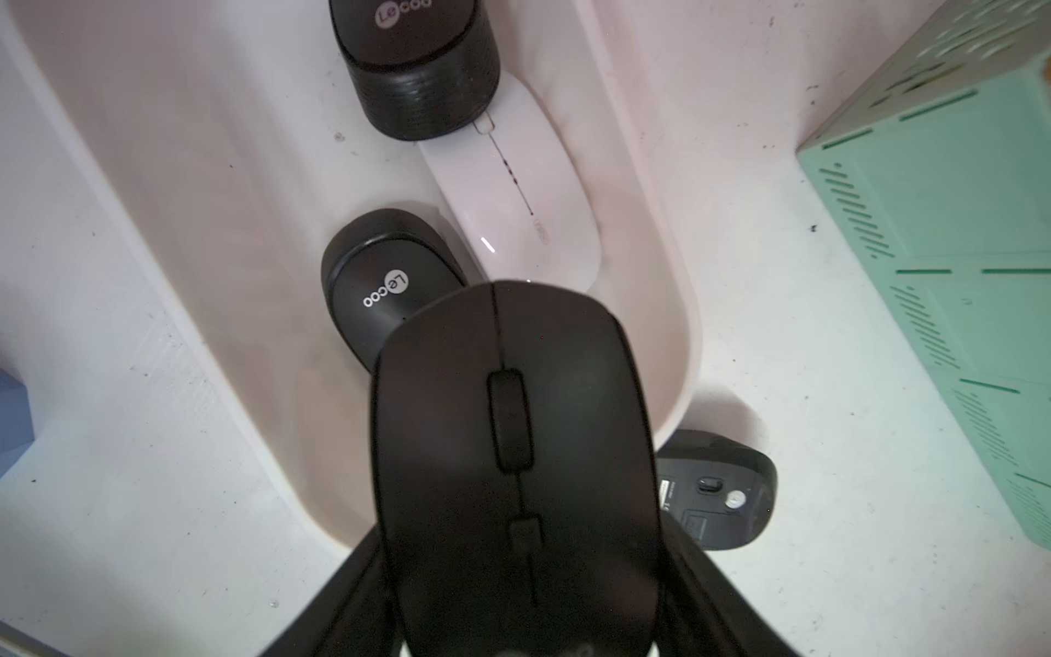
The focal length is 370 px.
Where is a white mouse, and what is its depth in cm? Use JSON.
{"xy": [501, 167], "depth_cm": 15.4}
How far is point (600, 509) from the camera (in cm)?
7.3
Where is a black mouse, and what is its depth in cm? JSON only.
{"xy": [516, 484], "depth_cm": 7.2}
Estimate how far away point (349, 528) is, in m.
0.138
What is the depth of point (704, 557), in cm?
7.5
